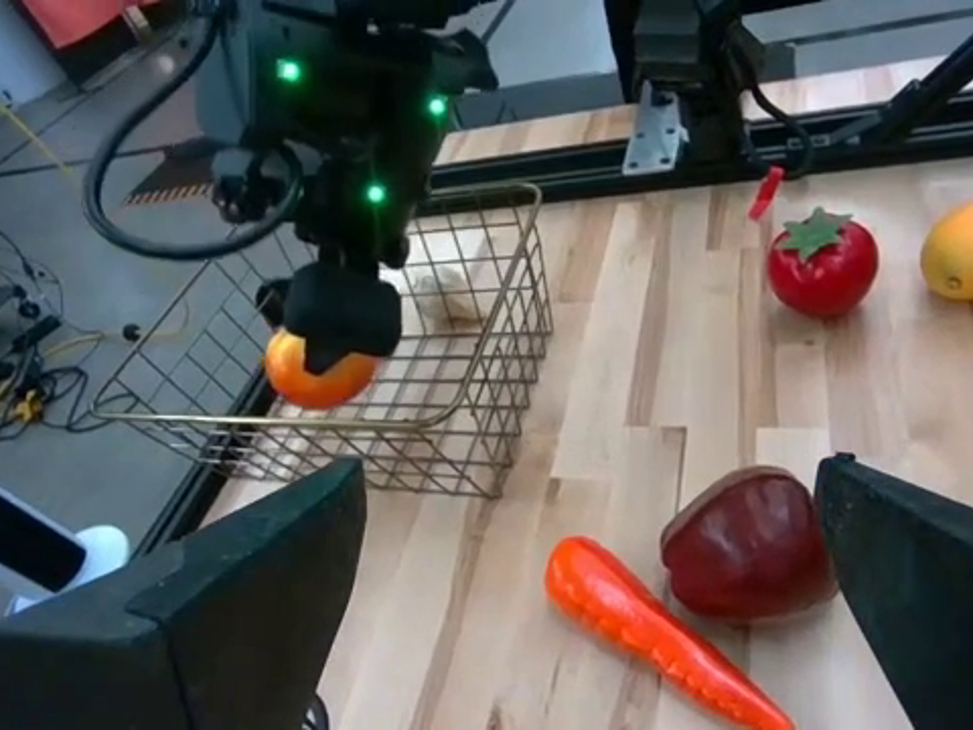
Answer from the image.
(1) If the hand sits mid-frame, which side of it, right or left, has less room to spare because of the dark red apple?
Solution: Right.
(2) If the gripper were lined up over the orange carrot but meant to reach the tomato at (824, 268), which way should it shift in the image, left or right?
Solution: Right.
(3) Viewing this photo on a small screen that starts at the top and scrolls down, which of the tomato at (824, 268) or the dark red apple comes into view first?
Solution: The tomato.
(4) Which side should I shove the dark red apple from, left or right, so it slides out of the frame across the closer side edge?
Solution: Left.
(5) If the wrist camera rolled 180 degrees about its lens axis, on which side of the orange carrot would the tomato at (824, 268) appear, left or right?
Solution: Left.
